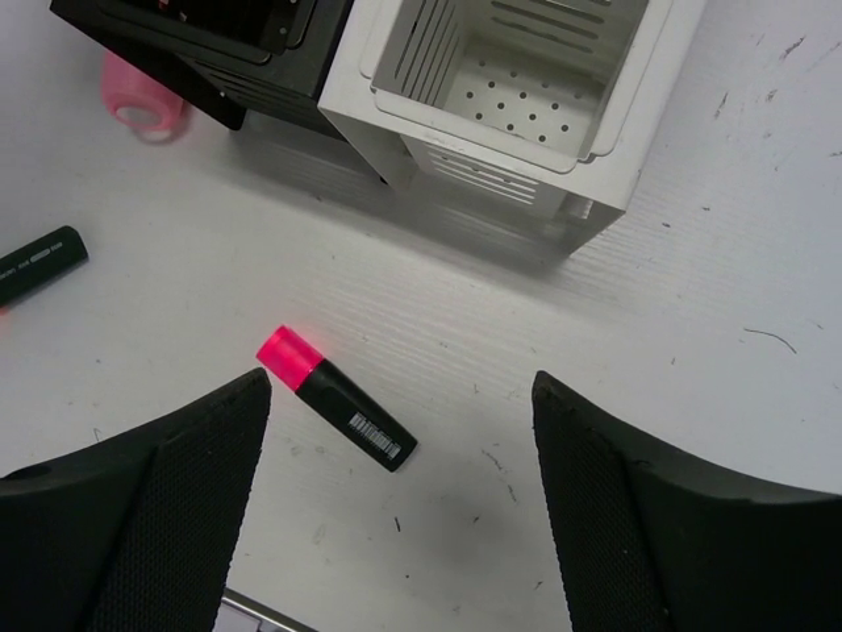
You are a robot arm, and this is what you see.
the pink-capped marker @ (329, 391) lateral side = left
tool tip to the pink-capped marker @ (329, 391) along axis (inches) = 3
